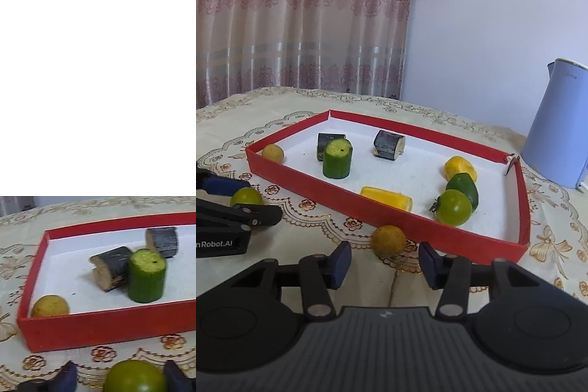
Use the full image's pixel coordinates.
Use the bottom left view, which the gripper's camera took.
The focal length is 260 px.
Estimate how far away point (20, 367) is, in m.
0.182
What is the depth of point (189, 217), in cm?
34.0
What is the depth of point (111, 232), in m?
0.335
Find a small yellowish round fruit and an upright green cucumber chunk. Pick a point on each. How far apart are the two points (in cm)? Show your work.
Small yellowish round fruit: pixel (49, 306), depth: about 19.7 cm
Upright green cucumber chunk: pixel (146, 276), depth: about 21.7 cm
Offset in the image plane: about 8.1 cm
Depth offset = 21.7 - 19.7 = 2.0 cm
Total distance = sqrt(offset in the image plane^2 + depth offset^2) = sqrt(8.1^2 + 2.0^2) = 8.3 cm
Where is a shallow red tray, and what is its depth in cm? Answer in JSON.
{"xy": [157, 321], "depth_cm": 18.8}
